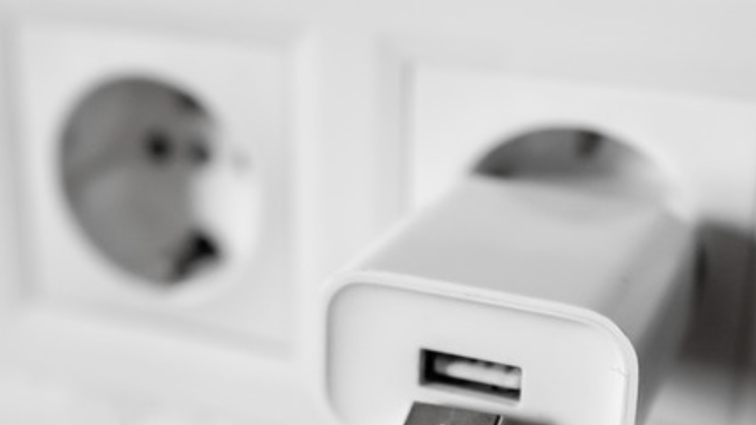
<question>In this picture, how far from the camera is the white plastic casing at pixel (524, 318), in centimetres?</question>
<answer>Around 25.8 cm</answer>
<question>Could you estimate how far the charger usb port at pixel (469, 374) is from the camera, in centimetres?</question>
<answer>Around 27.1 cm</answer>
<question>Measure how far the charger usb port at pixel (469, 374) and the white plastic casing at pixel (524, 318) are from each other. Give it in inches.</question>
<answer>Around 0.6 in</answer>
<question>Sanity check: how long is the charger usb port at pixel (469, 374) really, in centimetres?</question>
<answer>Around 1.3 cm</answer>
